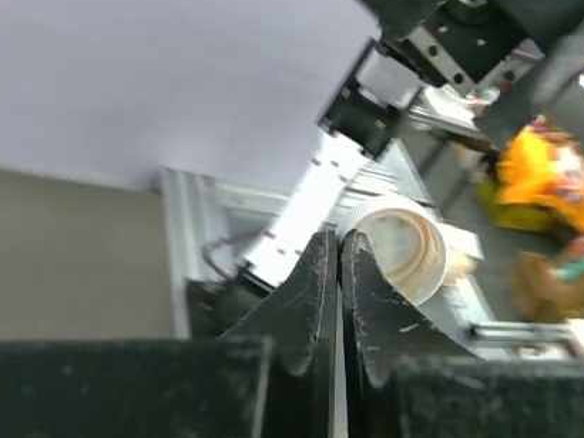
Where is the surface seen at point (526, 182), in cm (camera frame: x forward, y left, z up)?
(292.3, -127.3, 19.6)

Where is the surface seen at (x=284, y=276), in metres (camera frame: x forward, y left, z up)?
(0.621, 0.008, -0.062)

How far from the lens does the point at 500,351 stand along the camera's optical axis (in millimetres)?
960

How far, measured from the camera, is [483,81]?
0.286 m

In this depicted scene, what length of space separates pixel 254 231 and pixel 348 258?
2.554 feet

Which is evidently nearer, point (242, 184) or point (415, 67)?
point (415, 67)

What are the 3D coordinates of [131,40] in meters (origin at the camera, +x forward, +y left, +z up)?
(0.698, 0.201, 0.225)

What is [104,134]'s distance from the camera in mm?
798

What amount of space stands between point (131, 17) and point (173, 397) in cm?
71.6

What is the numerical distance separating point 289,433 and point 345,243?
0.083 metres

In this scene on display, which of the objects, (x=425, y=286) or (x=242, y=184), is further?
(x=242, y=184)

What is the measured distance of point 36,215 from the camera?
2.412 ft

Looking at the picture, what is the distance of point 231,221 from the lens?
0.889 meters

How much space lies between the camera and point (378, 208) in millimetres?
139

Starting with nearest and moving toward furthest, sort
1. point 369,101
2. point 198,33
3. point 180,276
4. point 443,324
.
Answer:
1. point 369,101
2. point 198,33
3. point 180,276
4. point 443,324

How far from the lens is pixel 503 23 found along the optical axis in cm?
27.8

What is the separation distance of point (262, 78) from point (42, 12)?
11.37 inches

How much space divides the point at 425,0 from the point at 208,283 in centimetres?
54.9

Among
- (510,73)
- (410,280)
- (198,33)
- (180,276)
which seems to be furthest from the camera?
(180,276)

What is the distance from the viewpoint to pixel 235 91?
79.6 cm

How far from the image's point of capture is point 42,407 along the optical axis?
34mm

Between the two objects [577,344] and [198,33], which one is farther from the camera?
[577,344]

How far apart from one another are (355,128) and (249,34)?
233 millimetres
